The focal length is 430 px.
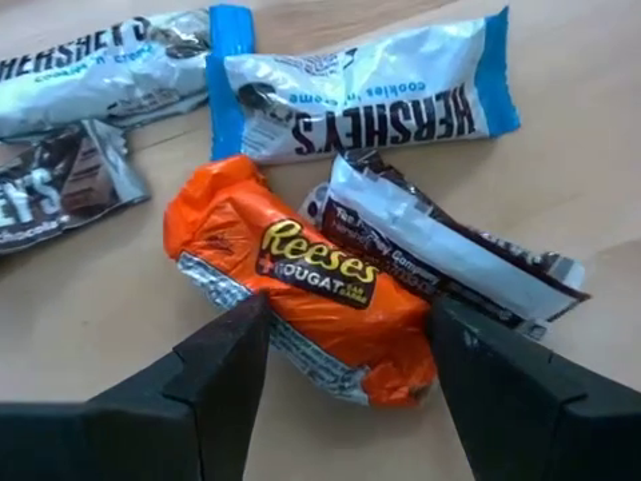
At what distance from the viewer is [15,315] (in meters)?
0.13

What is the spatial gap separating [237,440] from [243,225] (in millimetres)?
55

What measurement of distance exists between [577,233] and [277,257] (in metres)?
0.08

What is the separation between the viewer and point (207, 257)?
0.11 meters

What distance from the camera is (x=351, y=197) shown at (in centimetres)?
11.2

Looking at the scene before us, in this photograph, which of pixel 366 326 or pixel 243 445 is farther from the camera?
pixel 366 326

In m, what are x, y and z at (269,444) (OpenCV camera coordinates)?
(-0.014, 0.056, 0.117)

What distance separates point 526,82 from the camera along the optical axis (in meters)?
0.13

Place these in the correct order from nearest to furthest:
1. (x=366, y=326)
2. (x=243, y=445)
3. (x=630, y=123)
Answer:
(x=243, y=445) → (x=366, y=326) → (x=630, y=123)

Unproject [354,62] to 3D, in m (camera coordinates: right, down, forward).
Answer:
(0.009, -0.049, 0.120)

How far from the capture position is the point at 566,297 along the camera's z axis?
10.4cm

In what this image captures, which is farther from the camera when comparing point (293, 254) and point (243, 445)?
point (293, 254)

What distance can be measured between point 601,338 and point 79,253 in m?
0.15

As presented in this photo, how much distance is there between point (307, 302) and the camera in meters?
0.11

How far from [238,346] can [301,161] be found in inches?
2.60

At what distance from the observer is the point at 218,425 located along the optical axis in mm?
66

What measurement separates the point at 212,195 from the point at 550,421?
0.302ft

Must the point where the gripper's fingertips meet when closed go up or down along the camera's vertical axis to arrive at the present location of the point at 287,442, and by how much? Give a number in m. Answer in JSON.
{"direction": "down", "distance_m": 0.035}

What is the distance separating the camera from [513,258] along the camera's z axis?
107mm

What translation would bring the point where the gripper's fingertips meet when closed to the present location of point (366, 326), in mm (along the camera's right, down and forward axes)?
(2, 1, -3)

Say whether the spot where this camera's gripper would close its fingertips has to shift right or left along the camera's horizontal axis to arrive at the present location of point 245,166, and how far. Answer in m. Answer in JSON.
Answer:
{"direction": "left", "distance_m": 0.030}

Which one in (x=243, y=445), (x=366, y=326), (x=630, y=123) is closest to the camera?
(x=243, y=445)

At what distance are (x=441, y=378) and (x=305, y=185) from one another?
0.07m

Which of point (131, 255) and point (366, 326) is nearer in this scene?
point (366, 326)

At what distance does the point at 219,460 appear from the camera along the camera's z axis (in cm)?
6.8

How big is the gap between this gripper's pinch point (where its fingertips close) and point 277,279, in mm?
22

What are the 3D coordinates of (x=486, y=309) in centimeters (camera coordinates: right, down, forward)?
(4.2, 1.7, 11.0)
